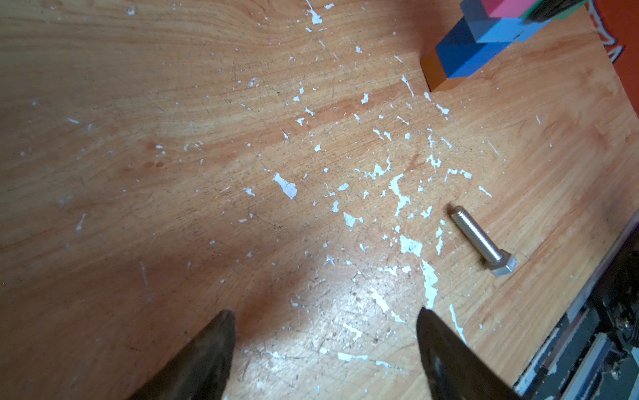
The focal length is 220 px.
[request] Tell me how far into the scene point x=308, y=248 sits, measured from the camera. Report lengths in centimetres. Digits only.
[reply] 15.5
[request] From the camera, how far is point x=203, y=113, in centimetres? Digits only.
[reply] 14.7
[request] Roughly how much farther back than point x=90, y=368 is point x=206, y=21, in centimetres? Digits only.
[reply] 4.9
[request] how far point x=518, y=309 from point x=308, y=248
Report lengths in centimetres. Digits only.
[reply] 21.7
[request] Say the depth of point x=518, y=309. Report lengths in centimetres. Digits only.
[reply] 21.4
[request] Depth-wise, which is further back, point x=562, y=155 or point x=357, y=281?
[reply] point x=562, y=155
